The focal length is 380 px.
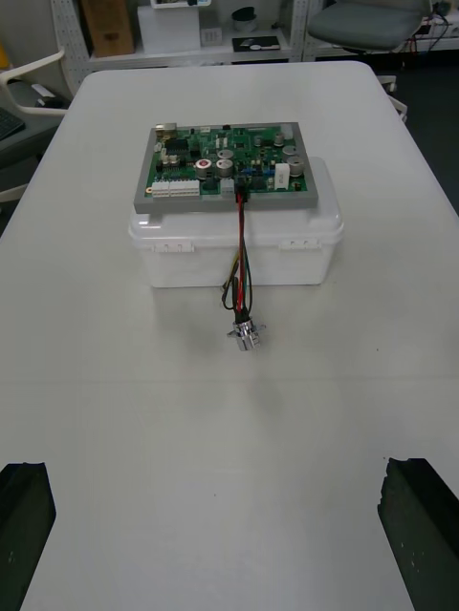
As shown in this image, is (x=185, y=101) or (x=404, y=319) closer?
(x=404, y=319)

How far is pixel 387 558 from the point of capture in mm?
317

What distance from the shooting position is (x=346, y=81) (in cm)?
90.8

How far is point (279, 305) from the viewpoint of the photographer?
0.49 metres

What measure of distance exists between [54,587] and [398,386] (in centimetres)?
38.2

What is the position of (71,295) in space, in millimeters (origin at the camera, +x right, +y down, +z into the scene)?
(-213, -12, 515)

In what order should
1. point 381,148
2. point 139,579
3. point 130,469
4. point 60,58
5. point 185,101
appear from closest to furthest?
point 139,579 → point 130,469 → point 381,148 → point 185,101 → point 60,58

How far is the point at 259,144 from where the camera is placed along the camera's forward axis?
1.475ft

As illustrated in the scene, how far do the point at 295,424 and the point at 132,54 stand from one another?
2.59 metres

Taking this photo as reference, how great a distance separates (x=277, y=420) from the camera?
1.302ft

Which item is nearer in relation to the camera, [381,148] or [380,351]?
[380,351]

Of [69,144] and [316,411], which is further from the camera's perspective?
[69,144]

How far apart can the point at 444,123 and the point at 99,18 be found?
2.04 m

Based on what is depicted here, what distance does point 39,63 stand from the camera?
113.0cm

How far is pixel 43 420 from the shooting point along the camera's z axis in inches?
15.97

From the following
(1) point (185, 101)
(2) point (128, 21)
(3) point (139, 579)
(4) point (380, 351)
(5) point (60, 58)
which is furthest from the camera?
(2) point (128, 21)

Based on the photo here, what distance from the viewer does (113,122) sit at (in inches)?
31.95

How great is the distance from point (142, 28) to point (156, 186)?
236.5 centimetres

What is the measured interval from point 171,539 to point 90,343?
243 millimetres

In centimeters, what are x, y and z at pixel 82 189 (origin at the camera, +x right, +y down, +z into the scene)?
(-25.6, -20.5, 66.6)

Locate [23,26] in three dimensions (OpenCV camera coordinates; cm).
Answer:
(-73.3, -100.8, 134.3)

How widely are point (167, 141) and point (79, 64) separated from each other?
232.9 cm

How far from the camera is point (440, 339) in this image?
450 mm
